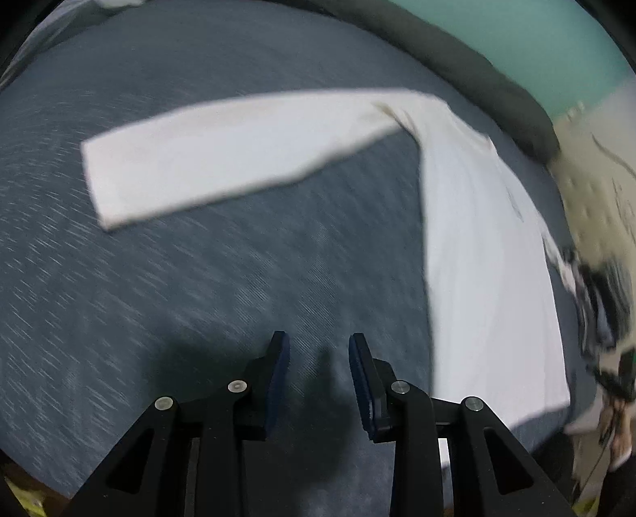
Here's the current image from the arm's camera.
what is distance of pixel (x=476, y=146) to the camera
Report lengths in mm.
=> around 492 mm
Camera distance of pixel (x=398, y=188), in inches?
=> around 12 in
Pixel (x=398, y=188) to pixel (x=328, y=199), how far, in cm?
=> around 11 cm
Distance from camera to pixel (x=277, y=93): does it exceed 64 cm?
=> no
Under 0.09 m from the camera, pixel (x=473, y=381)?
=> no
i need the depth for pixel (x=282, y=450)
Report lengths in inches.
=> around 5 in
